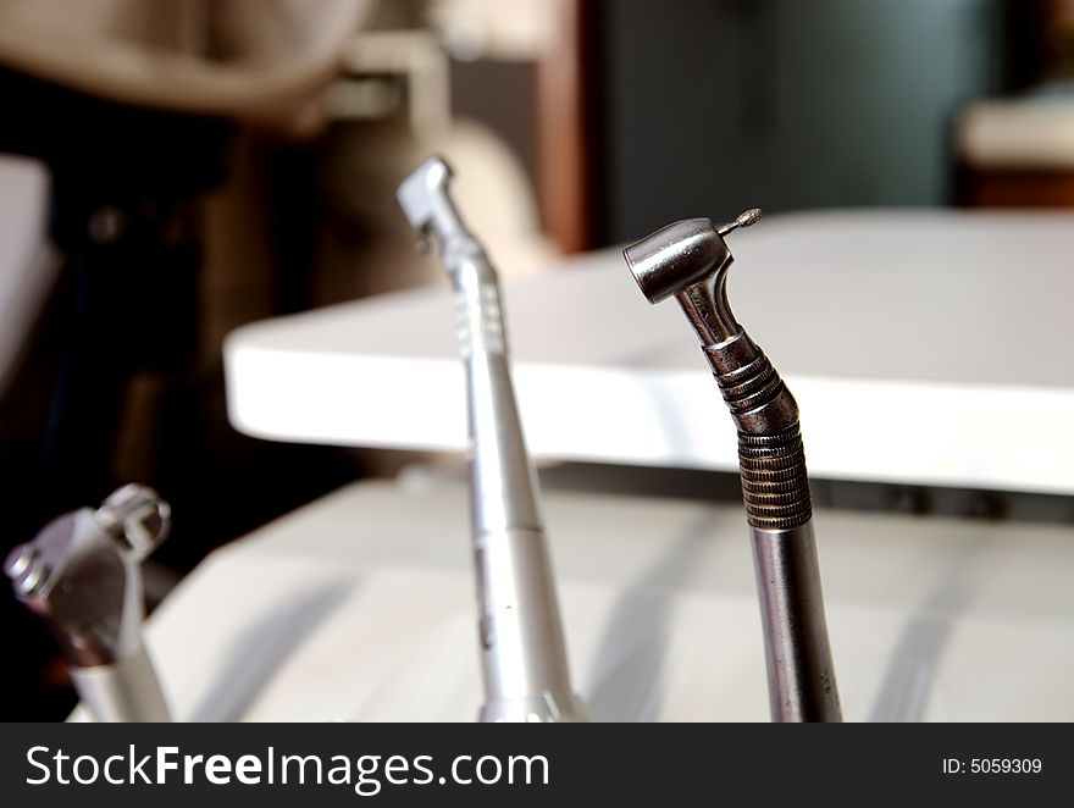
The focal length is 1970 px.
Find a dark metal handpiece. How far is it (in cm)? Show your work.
Position in the image: (759, 460)
Edges: (690, 222), (829, 720)
Size in the image = √((829 − 690)² + (720 − 222)²) = 517 px
True size ≈ 7.4 cm
Depth = focal length × true size ÷ size in the image = 1970 × 7.4 ÷ 517 = 28.2 cm
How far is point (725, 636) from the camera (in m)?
0.415
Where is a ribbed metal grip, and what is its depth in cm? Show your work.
Position in the image: (767, 441)
Edges: (745, 346), (786, 529)
Size in the image = √((786 − 745)² + (529 − 346)²) = 188 px
True size ≈ 2.7 cm
Depth = focal length × true size ÷ size in the image = 1970 × 2.7 ÷ 188 = 28.3 cm
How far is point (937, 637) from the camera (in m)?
0.403
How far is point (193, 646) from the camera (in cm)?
44.1
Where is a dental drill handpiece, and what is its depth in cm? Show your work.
Position in the image: (496, 483)
Edges: (442, 161), (540, 718)
Size in the image = √((540 − 442)² + (718 − 161)²) = 566 px
True size ≈ 9.6 cm
Depth = focal length × true size ÷ size in the image = 1970 × 9.6 ÷ 566 = 33.4 cm
